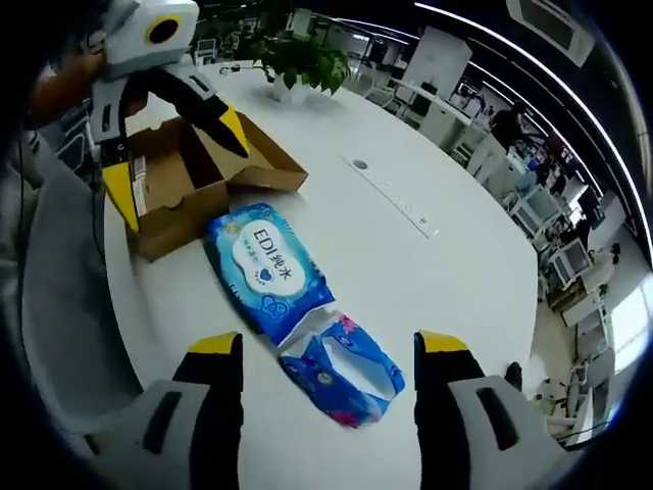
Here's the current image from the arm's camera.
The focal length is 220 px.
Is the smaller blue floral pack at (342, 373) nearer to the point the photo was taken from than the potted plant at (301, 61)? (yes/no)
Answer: Yes
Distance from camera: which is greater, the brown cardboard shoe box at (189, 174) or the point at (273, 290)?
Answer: The brown cardboard shoe box at (189, 174)
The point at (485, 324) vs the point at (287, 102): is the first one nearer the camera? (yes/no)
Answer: Yes
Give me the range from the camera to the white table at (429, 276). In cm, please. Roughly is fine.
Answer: Around 37 centimetres
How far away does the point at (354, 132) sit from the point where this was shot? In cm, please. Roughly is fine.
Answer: Around 65 centimetres
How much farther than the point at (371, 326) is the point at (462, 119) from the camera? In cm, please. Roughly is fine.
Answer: Around 191 centimetres
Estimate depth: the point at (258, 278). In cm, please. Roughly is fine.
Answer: Around 25 centimetres
